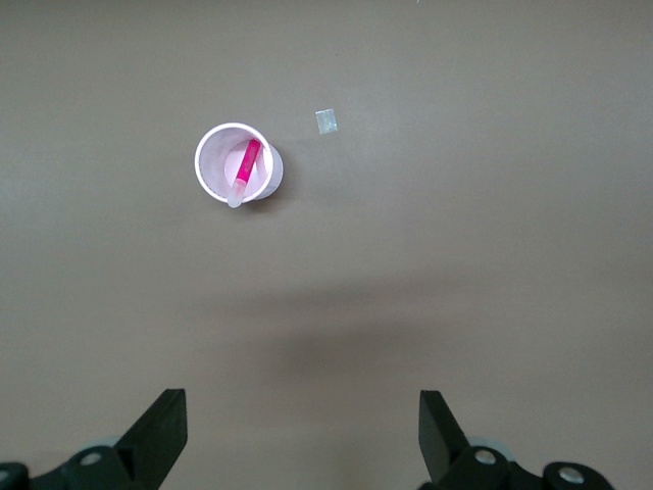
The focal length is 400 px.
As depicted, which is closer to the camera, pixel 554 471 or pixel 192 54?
pixel 554 471

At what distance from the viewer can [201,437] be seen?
1.956 feet

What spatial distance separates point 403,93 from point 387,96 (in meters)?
0.021

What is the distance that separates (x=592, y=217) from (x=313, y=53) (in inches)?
16.92

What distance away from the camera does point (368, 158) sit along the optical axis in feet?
1.723

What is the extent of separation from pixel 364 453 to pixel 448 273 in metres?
0.298

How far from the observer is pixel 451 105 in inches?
20.12

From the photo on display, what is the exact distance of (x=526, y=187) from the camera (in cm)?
52.9

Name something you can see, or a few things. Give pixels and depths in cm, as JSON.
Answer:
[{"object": "small pale square", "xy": [327, 120], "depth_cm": 51.9}, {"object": "marker", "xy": [245, 166], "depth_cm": 48.6}]

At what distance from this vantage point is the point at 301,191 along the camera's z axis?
53.5 centimetres

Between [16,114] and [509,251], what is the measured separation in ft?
2.281

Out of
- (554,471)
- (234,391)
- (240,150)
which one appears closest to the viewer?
(554,471)

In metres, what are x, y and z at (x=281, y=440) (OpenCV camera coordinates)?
(-0.073, 0.287, 0.592)

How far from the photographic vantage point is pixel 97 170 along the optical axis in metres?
0.539

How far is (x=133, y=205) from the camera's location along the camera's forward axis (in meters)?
0.545

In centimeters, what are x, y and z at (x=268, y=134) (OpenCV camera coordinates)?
(-8.1, -15.3, 52.4)

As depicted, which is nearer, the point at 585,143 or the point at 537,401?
the point at 585,143

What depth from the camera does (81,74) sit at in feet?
1.706
